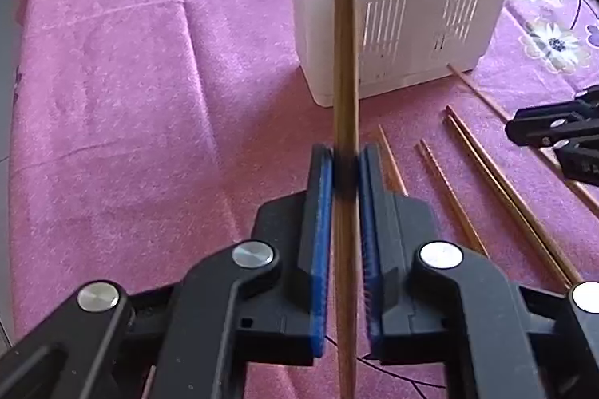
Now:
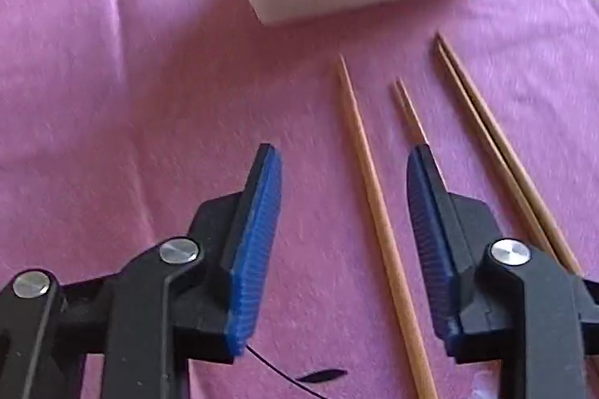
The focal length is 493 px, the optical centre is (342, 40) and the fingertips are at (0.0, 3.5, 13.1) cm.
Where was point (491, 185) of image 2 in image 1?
[498, 213]
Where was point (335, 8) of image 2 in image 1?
[373, 92]
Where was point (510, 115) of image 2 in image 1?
[507, 161]
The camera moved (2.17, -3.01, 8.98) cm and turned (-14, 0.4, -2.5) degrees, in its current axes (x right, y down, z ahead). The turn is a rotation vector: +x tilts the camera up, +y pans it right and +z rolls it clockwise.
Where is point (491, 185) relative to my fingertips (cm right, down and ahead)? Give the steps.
Match in image 1: (498, 213)
Lens distortion: too large to triangulate
Depth by eye ≈ 21.9 cm
Right of the camera ≈ 7.1 cm
Down from the camera ≈ 6.9 cm
From the fingertips = (right, down, depth) − fingertips = (7.1, 6.9, 21.9) − (0.0, 3.5, 13.1) = (7.1, 3.4, 8.8) cm
Between the fingers? no
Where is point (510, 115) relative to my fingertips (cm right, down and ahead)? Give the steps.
Match in image 1: (507, 161)
Lens distortion: too large to triangulate
Depth by eye ≈ 23.8 cm
Right of the camera ≈ 8.5 cm
Down from the camera ≈ 3.8 cm
From the fingertips = (right, down, depth) − fingertips = (8.5, 3.8, 23.8) − (0.0, 3.5, 13.1) = (8.5, 0.3, 10.7) cm
Between the fingers? no
